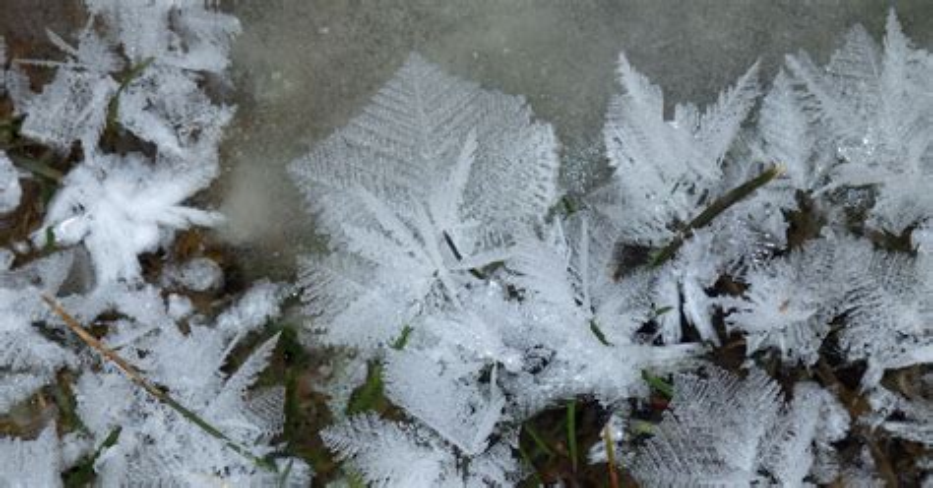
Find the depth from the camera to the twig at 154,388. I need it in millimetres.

262 millimetres

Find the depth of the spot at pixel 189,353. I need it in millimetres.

262 millimetres

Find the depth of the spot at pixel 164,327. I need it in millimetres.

264 millimetres

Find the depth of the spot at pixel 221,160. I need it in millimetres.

271 millimetres

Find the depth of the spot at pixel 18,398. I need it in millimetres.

269 millimetres

